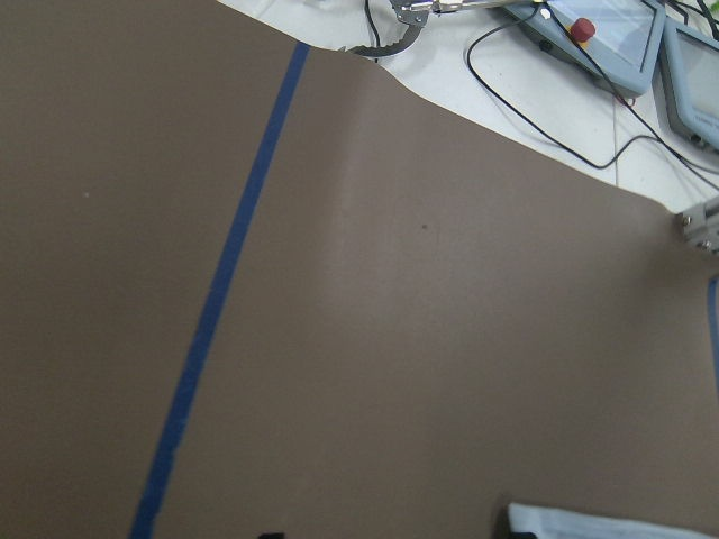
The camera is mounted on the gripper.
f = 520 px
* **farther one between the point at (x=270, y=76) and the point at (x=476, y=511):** point at (x=270, y=76)
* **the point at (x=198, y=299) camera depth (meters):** 0.290
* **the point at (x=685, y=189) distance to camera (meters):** 0.684
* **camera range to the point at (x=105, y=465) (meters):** 0.244
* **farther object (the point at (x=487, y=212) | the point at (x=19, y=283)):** point at (x=487, y=212)
